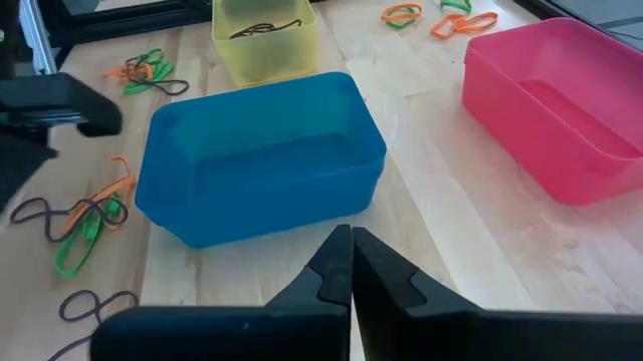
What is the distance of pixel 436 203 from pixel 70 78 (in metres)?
0.271

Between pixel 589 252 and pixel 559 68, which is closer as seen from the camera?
pixel 589 252

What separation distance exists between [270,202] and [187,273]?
0.309ft

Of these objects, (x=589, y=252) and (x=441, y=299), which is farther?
(x=589, y=252)

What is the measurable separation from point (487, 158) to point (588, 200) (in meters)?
0.086

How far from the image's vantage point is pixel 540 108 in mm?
259

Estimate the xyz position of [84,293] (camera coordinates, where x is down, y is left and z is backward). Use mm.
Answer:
(89, 190, -259)

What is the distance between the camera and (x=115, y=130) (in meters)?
0.204

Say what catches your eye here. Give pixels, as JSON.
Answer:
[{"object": "blue basket", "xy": [260, 181]}]

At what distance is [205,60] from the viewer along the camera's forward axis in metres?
0.480

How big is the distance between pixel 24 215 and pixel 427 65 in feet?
1.570

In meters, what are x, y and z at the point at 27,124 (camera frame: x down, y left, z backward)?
(-0.033, 0.170, -0.186)

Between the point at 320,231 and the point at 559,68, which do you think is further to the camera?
the point at 559,68

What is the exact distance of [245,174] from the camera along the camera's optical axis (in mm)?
327

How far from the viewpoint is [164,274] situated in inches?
10.41

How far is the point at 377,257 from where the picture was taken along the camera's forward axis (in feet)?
0.264

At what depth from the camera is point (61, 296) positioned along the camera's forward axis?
0.847 ft

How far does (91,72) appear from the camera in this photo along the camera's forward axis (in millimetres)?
484
